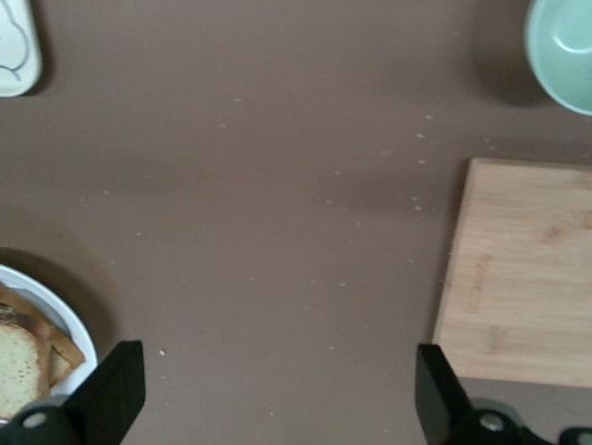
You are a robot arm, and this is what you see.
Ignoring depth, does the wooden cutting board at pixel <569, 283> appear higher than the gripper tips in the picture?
Yes.
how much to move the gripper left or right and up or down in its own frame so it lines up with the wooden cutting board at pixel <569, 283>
Go 250 mm to the right and 60 mm down.
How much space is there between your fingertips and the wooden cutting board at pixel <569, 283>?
Looks like 362 mm.
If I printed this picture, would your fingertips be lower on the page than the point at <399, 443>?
No.
